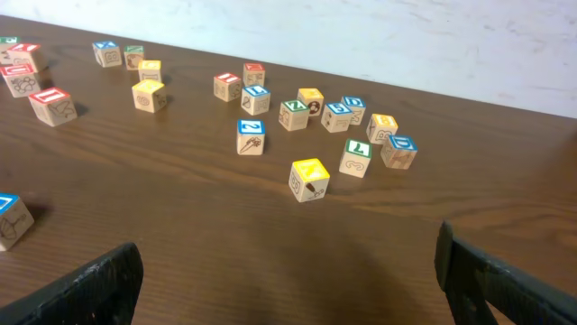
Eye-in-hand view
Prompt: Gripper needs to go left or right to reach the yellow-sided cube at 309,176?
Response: right

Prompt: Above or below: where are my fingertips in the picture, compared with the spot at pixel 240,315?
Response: above

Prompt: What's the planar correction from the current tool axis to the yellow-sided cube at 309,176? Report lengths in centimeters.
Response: right: 2 cm, down: 6 cm

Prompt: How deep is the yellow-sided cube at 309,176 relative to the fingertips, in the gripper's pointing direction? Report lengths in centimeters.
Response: 19 cm

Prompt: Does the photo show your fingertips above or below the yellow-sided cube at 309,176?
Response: below

